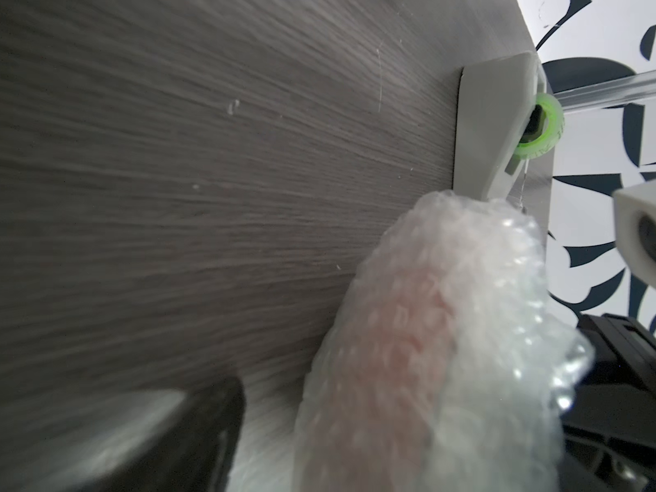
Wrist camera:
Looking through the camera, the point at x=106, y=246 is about 0.075 m away.
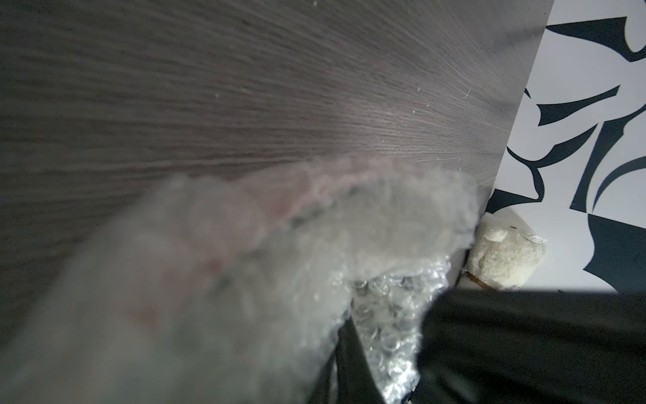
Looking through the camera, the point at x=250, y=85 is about 0.076 m away.
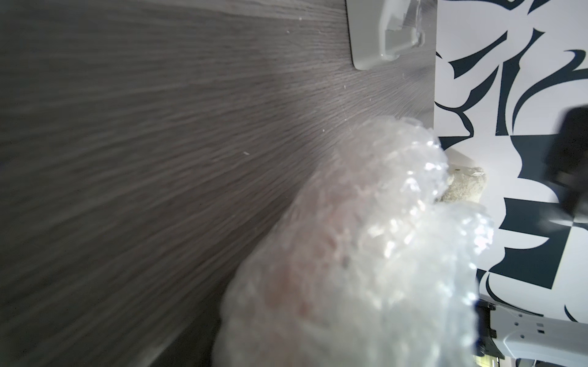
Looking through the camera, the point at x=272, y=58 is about 0.094 m away.
